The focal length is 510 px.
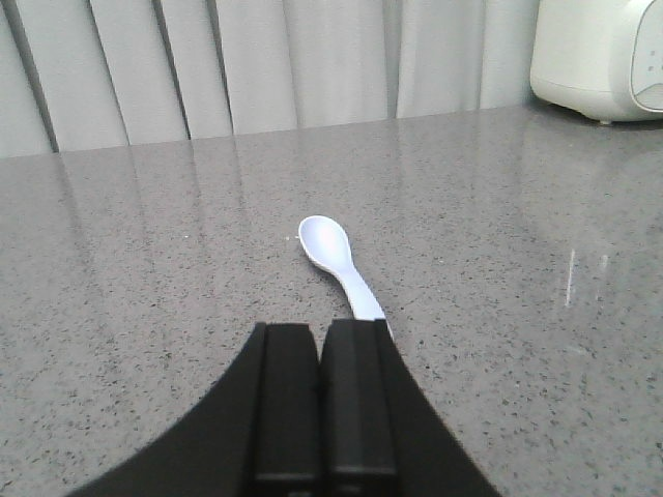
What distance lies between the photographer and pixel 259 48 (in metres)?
0.68

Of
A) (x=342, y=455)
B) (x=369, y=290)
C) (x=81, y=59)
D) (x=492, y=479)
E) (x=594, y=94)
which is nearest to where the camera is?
(x=342, y=455)

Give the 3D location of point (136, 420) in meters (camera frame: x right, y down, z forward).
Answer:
(-0.089, 0.093, 0.252)

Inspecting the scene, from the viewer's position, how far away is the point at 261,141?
680 mm

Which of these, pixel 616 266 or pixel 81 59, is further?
pixel 81 59

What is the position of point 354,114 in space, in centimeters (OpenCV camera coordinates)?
(5.1, -16.5, 73.2)

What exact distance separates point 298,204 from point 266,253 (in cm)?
9.6

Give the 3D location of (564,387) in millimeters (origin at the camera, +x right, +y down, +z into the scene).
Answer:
(118, 77, 250)

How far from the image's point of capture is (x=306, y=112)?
73.6cm

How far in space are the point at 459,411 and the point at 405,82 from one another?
56.4 cm

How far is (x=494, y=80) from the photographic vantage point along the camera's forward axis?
2.405ft

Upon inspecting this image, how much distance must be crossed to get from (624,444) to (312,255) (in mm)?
207

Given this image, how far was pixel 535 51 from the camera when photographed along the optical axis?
0.69m

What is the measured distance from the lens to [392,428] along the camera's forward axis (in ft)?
0.25

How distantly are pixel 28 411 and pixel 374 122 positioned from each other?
0.57 meters

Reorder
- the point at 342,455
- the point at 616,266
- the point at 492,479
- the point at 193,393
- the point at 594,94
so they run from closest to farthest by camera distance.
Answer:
the point at 342,455, the point at 492,479, the point at 193,393, the point at 616,266, the point at 594,94

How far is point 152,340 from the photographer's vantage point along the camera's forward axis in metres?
0.31

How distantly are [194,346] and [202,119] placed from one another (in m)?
0.47

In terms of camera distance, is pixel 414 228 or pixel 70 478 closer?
pixel 70 478

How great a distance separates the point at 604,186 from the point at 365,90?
0.36 meters

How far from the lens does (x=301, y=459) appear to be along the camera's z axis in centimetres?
7.3

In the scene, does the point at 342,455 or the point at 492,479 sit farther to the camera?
the point at 492,479

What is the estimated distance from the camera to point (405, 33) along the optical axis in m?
0.69
